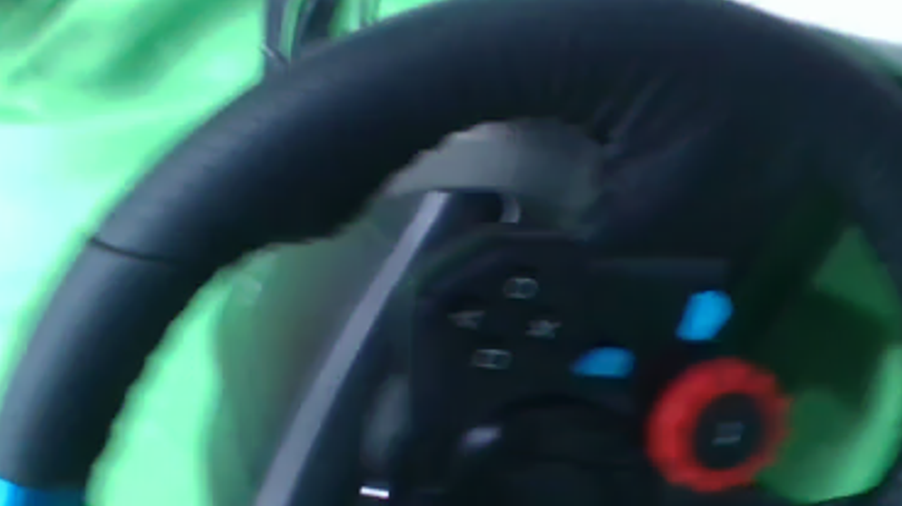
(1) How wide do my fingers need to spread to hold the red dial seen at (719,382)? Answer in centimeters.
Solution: About 3.8 centimeters across.
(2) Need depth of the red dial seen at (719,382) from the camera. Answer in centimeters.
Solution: Roughly 28.6 centimeters.
